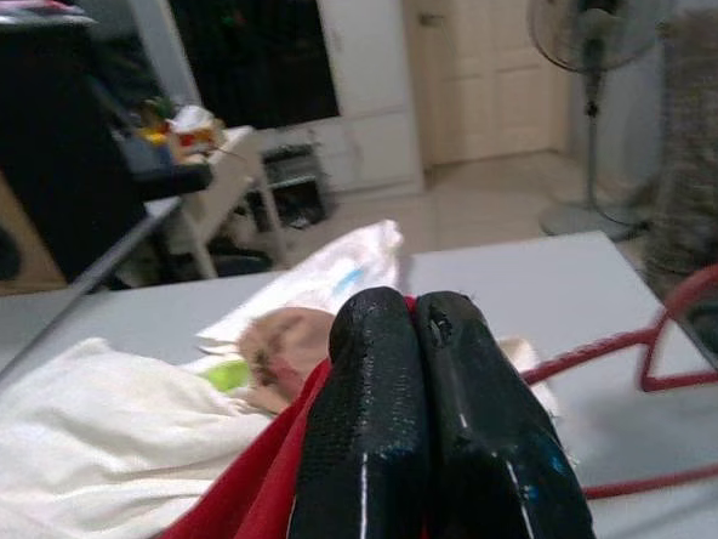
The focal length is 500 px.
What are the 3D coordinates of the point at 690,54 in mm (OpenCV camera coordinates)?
(608, -395, 891)

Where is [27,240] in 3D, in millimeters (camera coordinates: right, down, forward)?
(-474, -41, 710)

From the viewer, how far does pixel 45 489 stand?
1.278ft

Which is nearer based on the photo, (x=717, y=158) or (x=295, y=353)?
(x=295, y=353)

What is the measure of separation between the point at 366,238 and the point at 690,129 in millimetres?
703

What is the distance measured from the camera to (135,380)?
1.520 ft

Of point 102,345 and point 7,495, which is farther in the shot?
point 102,345

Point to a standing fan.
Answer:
(598, 29)

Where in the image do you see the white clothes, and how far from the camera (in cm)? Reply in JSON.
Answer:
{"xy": [85, 465], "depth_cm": 40.1}

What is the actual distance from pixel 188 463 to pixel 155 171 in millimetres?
782

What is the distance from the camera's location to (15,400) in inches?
19.12

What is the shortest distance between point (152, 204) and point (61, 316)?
0.365m

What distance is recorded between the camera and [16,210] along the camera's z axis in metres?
0.681

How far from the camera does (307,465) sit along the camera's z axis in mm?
61

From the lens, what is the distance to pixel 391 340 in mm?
74

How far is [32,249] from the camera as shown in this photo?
71.8 centimetres

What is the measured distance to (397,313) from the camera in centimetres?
8.4

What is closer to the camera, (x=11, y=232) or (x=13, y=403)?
(x=13, y=403)

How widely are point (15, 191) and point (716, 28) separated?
1.153 meters
